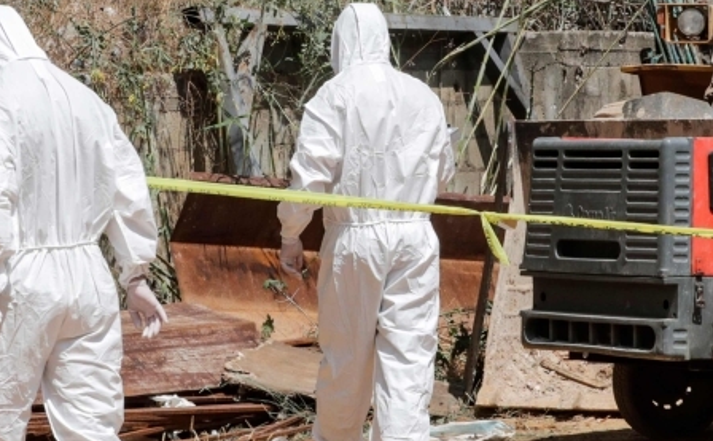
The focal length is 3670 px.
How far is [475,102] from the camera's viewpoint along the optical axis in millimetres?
24699

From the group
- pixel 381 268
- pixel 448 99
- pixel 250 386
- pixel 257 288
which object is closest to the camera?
pixel 381 268

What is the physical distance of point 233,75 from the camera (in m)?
23.4

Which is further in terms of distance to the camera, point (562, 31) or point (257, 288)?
point (562, 31)

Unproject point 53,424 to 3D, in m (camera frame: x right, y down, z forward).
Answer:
(-0.91, 0.61, 11.02)

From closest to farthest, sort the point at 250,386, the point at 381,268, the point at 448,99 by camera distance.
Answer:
the point at 381,268, the point at 250,386, the point at 448,99

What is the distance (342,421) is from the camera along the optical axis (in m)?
14.6

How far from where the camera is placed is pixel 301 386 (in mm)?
17898

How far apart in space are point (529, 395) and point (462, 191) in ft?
20.1

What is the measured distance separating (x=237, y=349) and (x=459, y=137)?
22.1ft

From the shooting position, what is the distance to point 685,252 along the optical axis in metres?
15.2

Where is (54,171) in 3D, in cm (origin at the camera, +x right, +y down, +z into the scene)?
(-90, -15, 1093)

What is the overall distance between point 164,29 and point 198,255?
7.31ft

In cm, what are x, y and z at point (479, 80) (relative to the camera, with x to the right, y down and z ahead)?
(82, -93, 2429)

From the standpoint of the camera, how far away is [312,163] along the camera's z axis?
46.7 ft

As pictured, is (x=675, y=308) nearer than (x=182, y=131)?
Yes

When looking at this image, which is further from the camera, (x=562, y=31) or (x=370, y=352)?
(x=562, y=31)

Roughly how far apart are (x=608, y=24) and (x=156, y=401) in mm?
12989

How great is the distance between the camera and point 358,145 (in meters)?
14.3

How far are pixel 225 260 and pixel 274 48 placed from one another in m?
3.18

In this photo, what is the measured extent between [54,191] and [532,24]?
17.9 meters

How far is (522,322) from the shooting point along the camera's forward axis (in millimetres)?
16220

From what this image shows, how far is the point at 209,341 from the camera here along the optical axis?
59.5 ft
